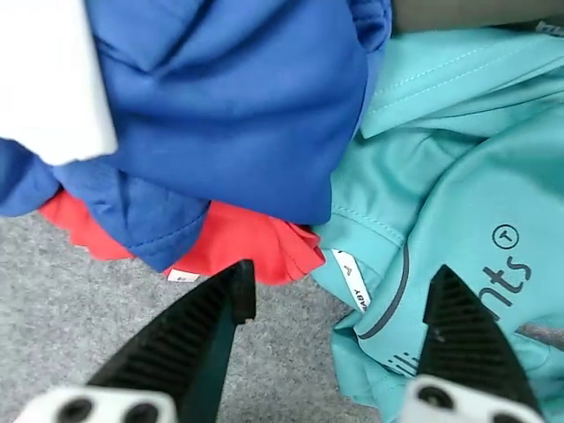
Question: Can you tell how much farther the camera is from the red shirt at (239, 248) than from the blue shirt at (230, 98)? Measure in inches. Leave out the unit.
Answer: 3.7

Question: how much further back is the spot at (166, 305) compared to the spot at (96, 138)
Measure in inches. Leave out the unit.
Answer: 5.9

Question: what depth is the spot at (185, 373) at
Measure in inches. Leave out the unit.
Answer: 3.4

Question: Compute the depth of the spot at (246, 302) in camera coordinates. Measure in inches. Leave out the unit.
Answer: 4.7

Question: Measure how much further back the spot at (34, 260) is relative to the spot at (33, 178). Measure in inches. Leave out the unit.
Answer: 3.4

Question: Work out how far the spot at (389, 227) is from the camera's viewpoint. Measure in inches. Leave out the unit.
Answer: 8.7

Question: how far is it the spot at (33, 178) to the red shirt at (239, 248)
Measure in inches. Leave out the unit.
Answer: 3.7

